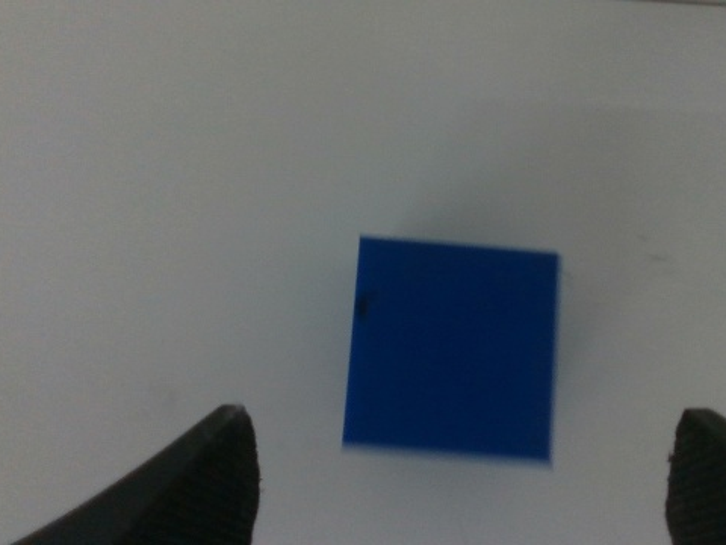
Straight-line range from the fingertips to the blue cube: 4.9 centimeters.
